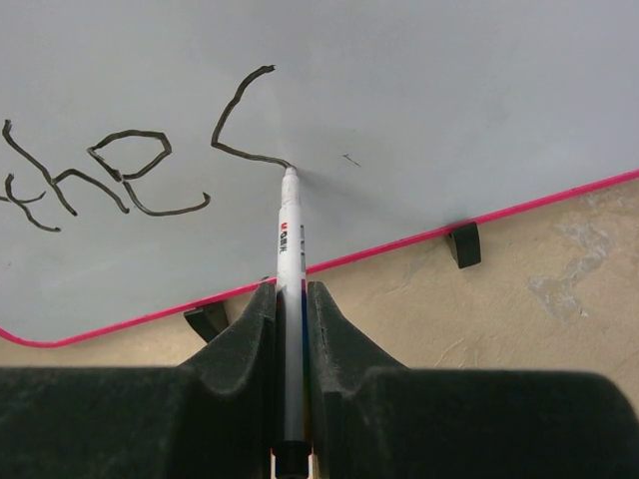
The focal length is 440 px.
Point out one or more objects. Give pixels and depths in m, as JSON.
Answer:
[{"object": "white marker", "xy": [290, 235], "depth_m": 0.162}, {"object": "whiteboard", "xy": [465, 100], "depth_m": 0.181}]

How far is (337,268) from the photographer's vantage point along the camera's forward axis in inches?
10.88

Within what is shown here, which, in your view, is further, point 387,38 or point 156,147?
point 156,147

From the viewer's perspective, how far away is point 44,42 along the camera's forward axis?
0.474 ft

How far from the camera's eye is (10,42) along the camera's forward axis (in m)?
0.143

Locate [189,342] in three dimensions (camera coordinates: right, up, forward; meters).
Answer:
(-0.087, -0.069, 0.283)

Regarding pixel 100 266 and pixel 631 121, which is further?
pixel 100 266

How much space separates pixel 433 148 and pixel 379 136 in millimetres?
27

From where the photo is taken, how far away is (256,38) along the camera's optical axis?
15.3 centimetres

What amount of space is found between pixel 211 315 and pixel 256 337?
0.603ft

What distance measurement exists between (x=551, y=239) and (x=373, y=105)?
154 mm

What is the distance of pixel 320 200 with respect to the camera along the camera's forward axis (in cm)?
21.2

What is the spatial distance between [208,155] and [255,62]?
0.047 m

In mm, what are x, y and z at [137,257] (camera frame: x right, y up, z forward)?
(-98, -10, 228)

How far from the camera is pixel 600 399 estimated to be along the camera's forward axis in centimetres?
3.4

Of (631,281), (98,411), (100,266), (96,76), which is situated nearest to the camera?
(98,411)

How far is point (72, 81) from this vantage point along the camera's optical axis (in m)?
0.156

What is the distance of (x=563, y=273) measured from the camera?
0.260m
